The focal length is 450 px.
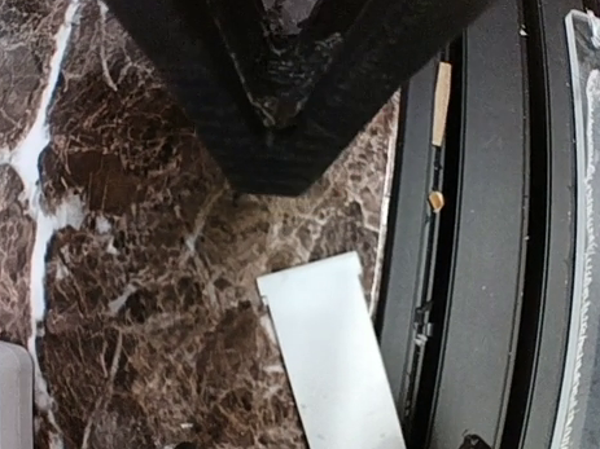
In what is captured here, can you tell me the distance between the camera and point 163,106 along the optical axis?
0.407 ft

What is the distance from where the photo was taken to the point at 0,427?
0.296ft

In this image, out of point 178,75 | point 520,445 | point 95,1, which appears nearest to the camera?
point 178,75

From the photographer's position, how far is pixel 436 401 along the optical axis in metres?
0.110

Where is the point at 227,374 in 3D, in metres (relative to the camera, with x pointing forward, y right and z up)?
(0.112, -0.019, -0.039)

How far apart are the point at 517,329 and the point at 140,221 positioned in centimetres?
11.0

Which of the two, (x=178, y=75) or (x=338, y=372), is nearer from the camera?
(x=178, y=75)

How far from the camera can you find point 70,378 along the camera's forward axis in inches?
4.38

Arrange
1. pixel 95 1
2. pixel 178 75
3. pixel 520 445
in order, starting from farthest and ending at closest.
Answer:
pixel 95 1 > pixel 520 445 > pixel 178 75

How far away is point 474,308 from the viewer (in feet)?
0.372

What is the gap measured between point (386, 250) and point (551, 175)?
0.188ft

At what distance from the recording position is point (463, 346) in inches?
4.39

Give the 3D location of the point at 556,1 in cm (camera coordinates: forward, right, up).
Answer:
(12.9, 9.3, 8.2)

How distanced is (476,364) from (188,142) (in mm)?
101

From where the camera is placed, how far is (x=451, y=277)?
4.54 inches

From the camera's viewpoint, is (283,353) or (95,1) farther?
(95,1)

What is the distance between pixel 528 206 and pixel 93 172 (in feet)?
0.420

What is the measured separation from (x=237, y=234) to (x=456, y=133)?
0.225 ft

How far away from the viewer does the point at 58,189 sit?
12.0 centimetres

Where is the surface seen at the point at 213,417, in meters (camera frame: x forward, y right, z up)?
(0.110, -0.023, -0.051)

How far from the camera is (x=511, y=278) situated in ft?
0.376

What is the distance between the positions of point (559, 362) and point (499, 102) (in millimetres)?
80

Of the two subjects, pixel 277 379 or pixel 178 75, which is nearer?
pixel 178 75
